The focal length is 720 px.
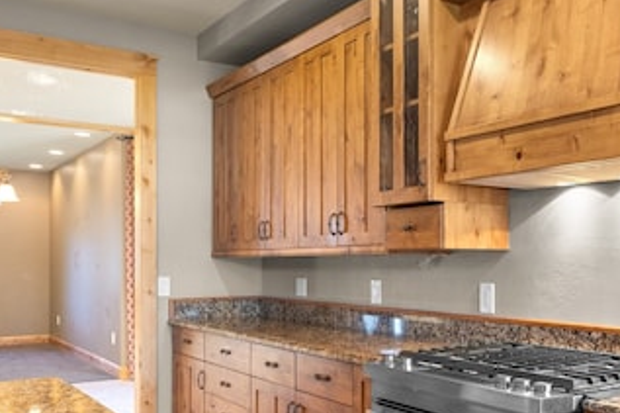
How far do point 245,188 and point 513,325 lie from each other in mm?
2027

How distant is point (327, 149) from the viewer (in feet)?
11.7

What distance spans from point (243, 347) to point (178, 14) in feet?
6.55

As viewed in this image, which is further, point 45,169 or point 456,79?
point 45,169

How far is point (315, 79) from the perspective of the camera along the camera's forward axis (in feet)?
12.0

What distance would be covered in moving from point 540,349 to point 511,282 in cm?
39

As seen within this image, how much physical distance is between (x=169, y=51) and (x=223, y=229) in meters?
1.15

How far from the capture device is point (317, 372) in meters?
2.92

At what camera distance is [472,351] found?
250 cm

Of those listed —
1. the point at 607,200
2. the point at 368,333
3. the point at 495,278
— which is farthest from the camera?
the point at 368,333

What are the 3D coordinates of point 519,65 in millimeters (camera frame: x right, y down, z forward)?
(707, -473, 2401)

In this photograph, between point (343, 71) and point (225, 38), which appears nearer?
point (343, 71)

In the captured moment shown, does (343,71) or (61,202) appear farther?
(61,202)

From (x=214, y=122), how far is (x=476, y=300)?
237 centimetres

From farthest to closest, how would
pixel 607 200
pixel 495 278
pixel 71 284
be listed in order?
pixel 71 284, pixel 495 278, pixel 607 200

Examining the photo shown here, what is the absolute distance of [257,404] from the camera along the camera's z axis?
3.42 m

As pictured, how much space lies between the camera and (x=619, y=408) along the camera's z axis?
5.35 ft

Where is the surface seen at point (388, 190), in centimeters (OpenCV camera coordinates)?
(32, -6, 293)

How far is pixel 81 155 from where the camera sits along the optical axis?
9630 mm

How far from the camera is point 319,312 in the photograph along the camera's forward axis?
4.11 m

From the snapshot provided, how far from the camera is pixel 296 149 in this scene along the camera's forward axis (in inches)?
150

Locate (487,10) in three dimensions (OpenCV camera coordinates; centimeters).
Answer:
(65, -71, 261)

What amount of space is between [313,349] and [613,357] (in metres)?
1.21
